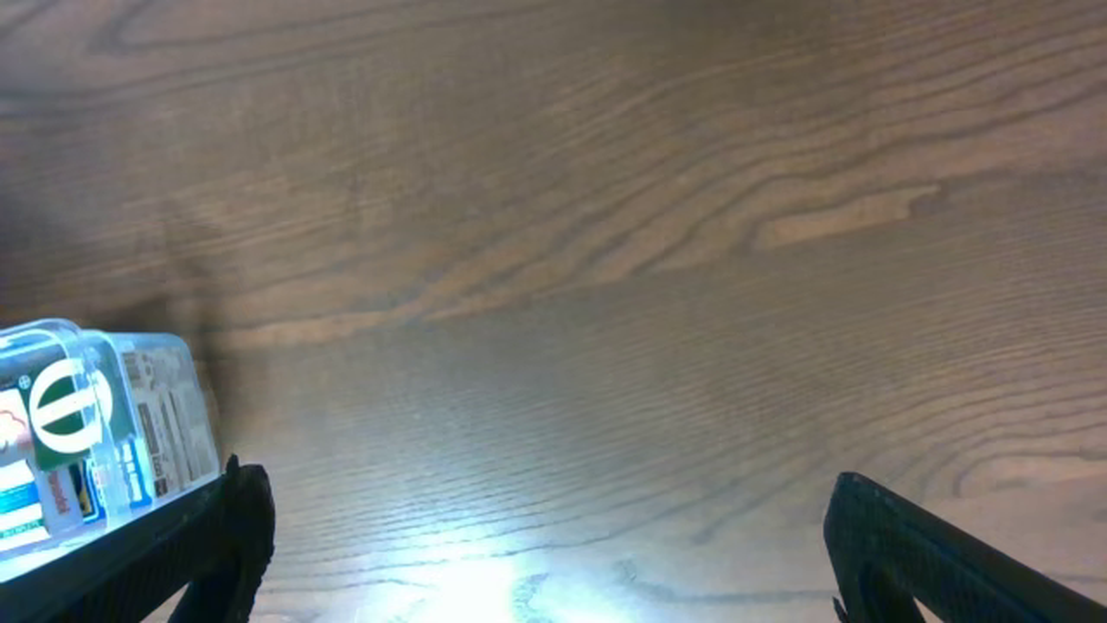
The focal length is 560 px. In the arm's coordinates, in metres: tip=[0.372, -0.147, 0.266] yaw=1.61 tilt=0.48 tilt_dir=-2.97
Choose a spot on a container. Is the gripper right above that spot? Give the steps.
Container: at (106, 426)
Spot straight below the gripper: (579, 380)
Offset right in the picture ~ -0.256 m
Offset up in the picture ~ -0.021 m
Picture right, in the arm's axes = (cos(yaw), sin(yaw)) = (cos(1.61), sin(1.61)) = (-0.039, 0.999)
Picture up, in the arm's axes = (-sin(yaw), cos(yaw)) = (-0.999, -0.039)
Move = offset right * picture right + offset up * picture up = -0.256 * (-0.039, 0.999) + (-0.021) * (-0.999, -0.039) = (0.031, -0.255) m
New position = tip + move = (0.372, -0.147) + (0.031, -0.255) = (0.403, -0.402) m
Length of the move = sqrt(0.031**2 + (-0.255)**2) = 0.257 m
Lined up (within 0.02 m)? 0.257 >= 0.02, so no
